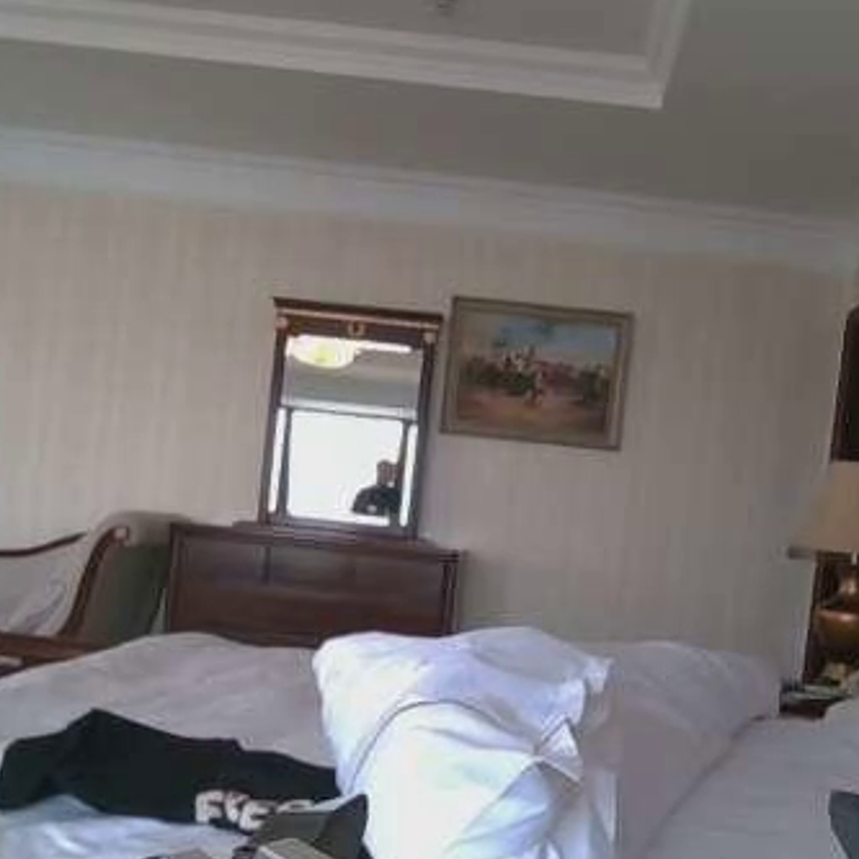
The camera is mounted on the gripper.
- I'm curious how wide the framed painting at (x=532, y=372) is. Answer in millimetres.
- 772 mm
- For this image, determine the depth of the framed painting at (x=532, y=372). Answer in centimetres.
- 442.1 cm
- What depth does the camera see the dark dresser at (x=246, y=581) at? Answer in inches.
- 157.4 in
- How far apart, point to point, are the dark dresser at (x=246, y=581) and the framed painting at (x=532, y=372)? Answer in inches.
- 59.1 in
